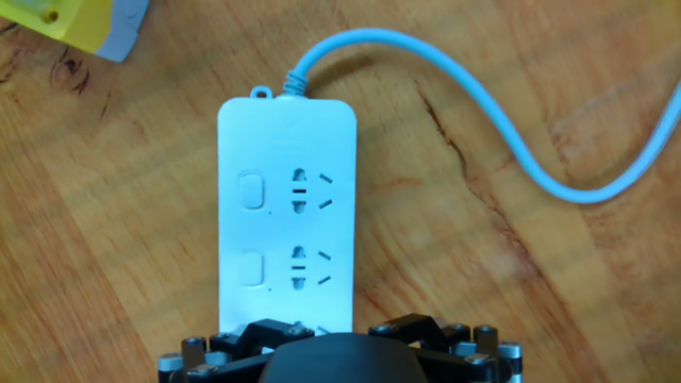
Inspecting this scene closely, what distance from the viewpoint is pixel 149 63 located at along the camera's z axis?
277 mm

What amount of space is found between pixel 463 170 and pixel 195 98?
164mm

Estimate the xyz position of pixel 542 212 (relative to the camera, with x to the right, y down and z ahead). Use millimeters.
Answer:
(121, 9, 295)

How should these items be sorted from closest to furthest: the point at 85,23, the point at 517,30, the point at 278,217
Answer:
the point at 85,23 < the point at 278,217 < the point at 517,30

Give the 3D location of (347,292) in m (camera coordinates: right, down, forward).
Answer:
(0.001, 0.052, 0.268)

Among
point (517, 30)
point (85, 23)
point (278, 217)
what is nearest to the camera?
point (85, 23)

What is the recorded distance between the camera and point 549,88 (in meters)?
0.286

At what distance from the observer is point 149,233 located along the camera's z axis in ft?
0.944

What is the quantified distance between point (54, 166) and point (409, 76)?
0.214 meters

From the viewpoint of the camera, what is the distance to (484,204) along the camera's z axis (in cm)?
29.4

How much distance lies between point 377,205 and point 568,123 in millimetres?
125

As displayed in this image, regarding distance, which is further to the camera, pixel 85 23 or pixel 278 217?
pixel 278 217

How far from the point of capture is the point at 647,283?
30.4cm

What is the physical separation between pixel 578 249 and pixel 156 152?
262 mm

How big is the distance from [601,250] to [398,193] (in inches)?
5.21

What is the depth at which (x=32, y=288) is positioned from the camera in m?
0.289

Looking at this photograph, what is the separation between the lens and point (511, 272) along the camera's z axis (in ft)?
0.982

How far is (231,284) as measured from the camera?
0.865 feet

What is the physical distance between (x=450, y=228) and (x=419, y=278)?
3.6 cm

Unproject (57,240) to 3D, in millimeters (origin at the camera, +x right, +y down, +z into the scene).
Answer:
(-170, 25, 286)

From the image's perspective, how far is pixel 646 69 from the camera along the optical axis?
0.941 ft

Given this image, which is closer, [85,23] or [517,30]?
[85,23]
